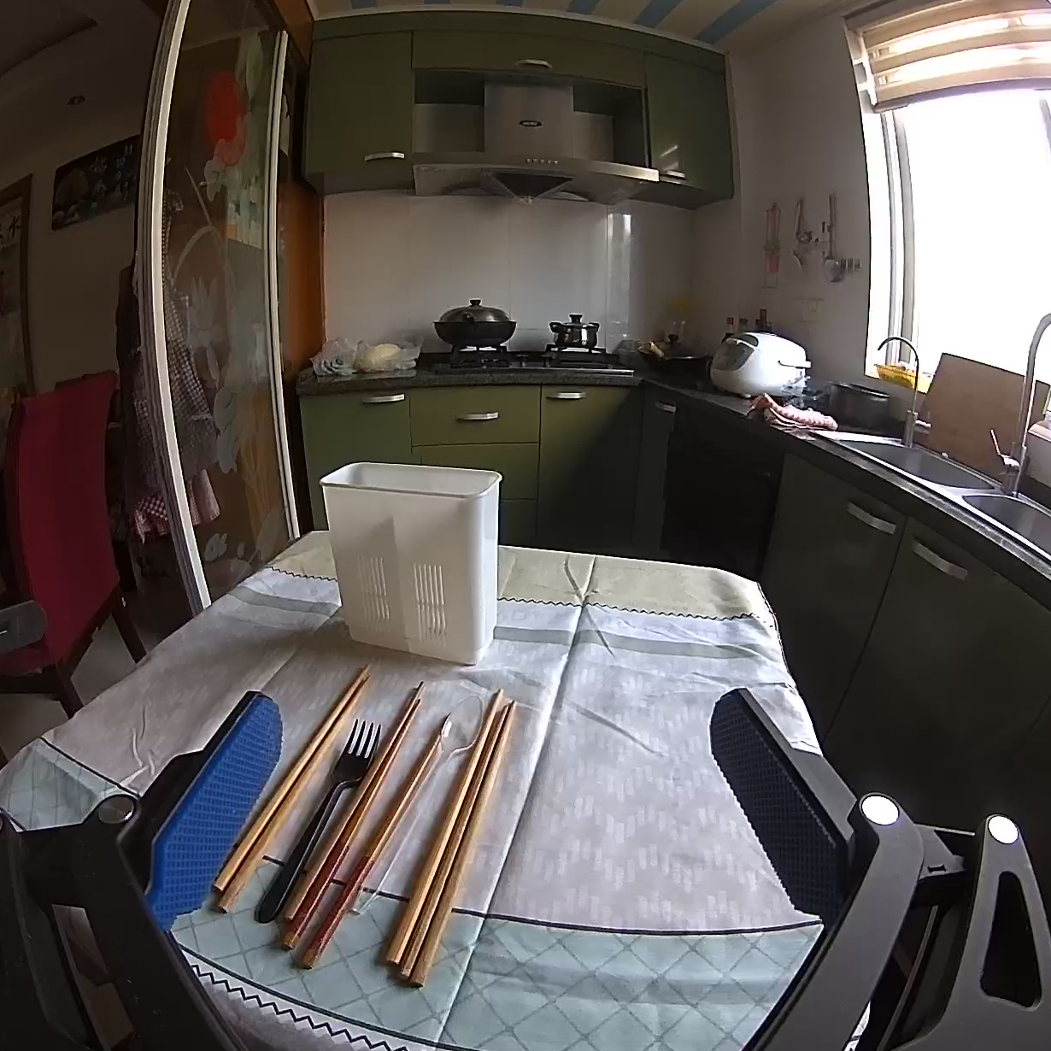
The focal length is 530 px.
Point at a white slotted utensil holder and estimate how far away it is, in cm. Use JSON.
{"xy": [417, 560], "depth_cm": 41.7}
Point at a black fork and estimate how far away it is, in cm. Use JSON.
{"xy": [323, 816], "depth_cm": 29.9}
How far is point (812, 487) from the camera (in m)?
0.96
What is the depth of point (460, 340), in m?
1.91
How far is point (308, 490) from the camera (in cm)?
189.5
